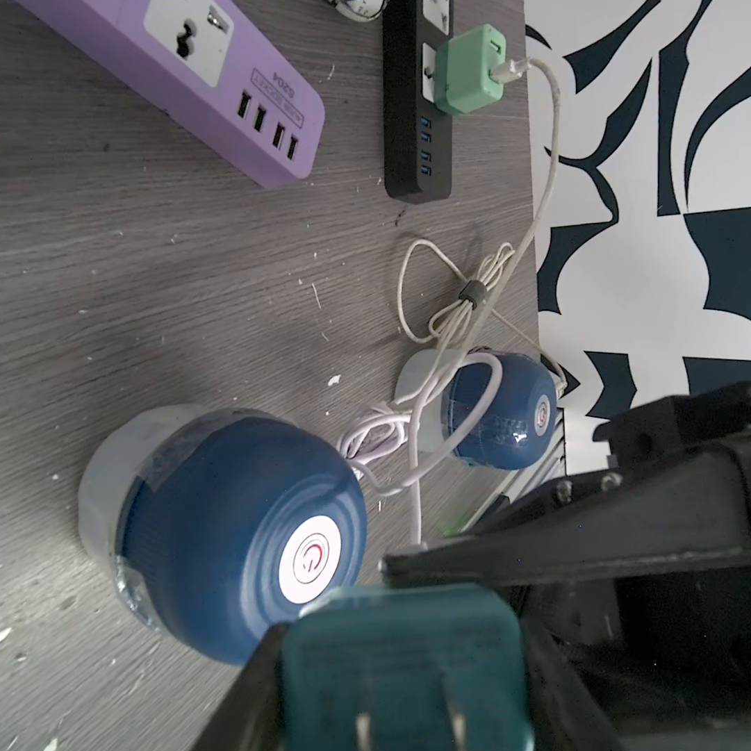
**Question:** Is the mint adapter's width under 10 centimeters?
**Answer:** Yes

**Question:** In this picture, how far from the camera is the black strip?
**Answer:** 33.4 centimeters

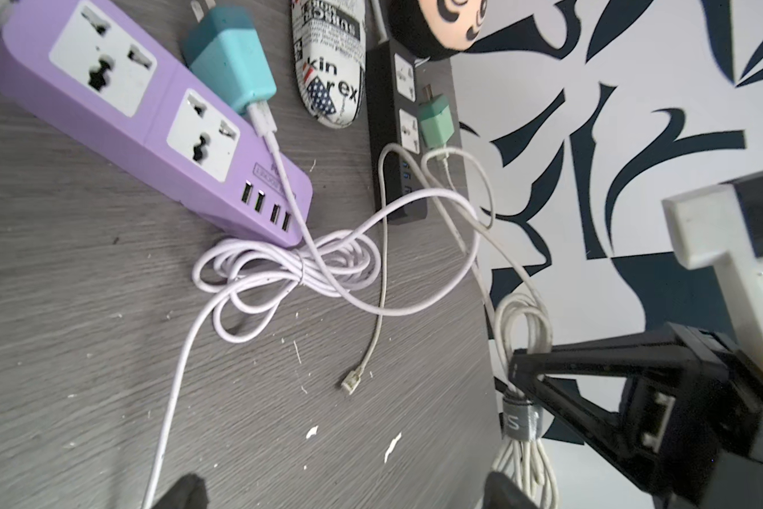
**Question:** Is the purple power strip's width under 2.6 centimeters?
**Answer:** No

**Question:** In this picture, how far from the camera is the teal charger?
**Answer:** 20.1 centimeters

